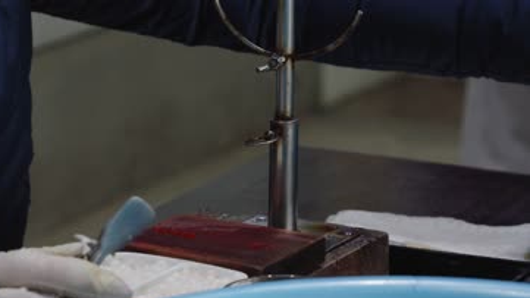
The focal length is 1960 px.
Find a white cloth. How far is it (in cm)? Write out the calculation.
Location: (166, 275)
Endpoints: (102, 266), (245, 278)
Span in pixels = sqrt((245 - 102)**2 + (278 - 266)**2) = 144 px
True span ~ 9.3 cm
Depth = focal length * true span / span in pixels = 1960 * 9.3 / 144 = 126.6 cm
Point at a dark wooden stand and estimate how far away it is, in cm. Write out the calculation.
Location: (270, 248)
Endpoints: (135, 240), (388, 257)
Span in pixels = sqrt((388 - 135)**2 + (257 - 240)**2) = 254 px
True span ~ 17.4 cm
Depth = focal length * true span / span in pixels = 1960 * 17.4 / 254 = 134.3 cm
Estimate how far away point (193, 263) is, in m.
1.290
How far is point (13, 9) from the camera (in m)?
1.631
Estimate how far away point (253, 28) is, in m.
1.718
